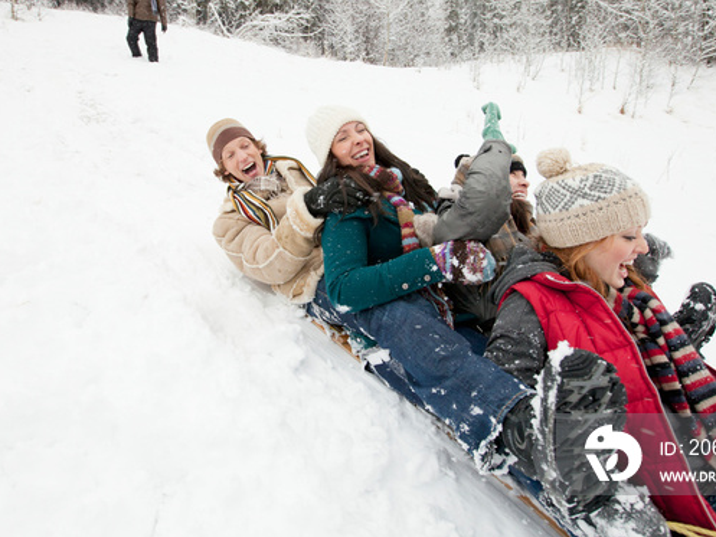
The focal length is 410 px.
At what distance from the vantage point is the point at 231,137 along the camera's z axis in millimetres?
2826

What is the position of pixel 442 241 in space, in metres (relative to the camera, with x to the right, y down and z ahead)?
(0.41, -0.14, 2.03)

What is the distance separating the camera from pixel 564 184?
1.79 metres

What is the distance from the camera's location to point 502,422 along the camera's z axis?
1.51 m

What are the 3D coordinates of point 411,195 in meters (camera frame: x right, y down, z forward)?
(0.32, -0.46, 2.52)

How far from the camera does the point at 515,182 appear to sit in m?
2.68

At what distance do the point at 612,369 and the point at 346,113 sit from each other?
68.6 inches

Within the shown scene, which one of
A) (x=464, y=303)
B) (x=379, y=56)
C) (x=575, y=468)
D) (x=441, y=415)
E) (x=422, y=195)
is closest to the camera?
(x=575, y=468)

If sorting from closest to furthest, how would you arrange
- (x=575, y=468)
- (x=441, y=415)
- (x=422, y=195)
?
1. (x=575, y=468)
2. (x=441, y=415)
3. (x=422, y=195)

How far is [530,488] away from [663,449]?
481mm

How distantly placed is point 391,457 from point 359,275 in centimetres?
79

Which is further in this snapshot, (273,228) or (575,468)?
(273,228)

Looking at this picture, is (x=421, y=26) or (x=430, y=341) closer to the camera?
(x=430, y=341)

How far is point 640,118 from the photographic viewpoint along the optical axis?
808 centimetres

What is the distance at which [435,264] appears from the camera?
70.3 inches

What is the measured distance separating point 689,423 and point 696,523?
16.0 inches

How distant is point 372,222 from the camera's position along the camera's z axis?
2.10 m

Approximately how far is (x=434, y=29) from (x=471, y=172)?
92.6ft

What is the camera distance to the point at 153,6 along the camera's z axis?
743cm

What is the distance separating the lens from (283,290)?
2.46 m

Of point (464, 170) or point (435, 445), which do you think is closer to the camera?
point (435, 445)

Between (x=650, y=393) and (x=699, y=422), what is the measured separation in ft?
1.16

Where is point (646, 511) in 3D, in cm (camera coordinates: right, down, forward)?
(87, 73, 135)
